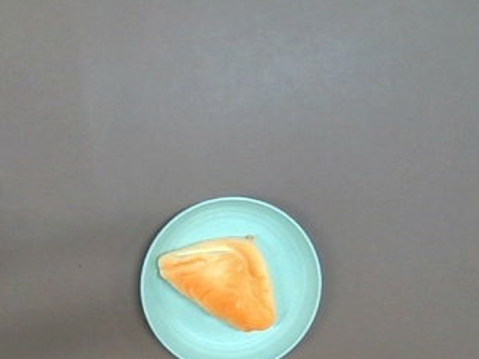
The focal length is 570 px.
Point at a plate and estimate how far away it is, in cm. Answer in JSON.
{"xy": [203, 341], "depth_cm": 64.7}
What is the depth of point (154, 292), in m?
0.634
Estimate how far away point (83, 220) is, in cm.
63.1
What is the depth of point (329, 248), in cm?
64.9
